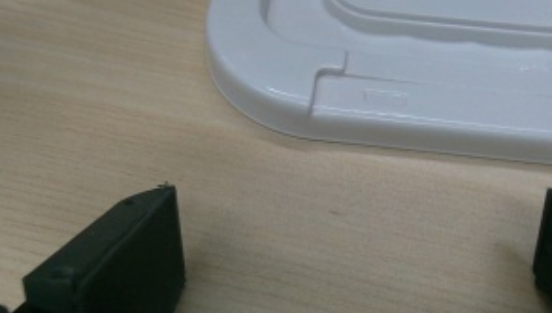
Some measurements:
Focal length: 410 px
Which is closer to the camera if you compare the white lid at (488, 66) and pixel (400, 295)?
Pixel (400, 295) is nearer.
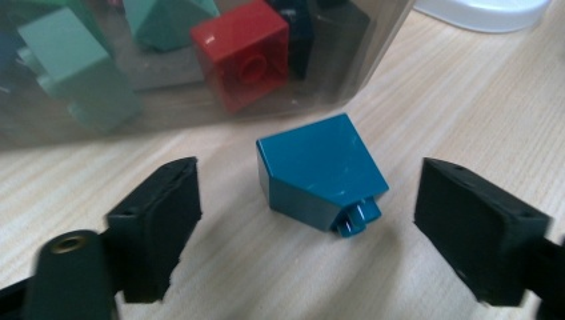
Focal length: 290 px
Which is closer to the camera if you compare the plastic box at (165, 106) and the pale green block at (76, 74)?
The pale green block is nearer.
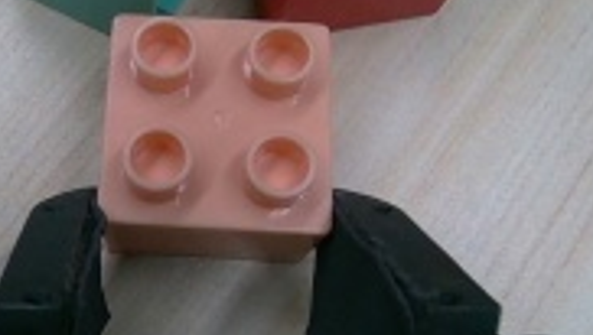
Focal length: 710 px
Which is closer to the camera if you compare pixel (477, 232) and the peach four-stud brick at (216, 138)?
The peach four-stud brick at (216, 138) is nearer.
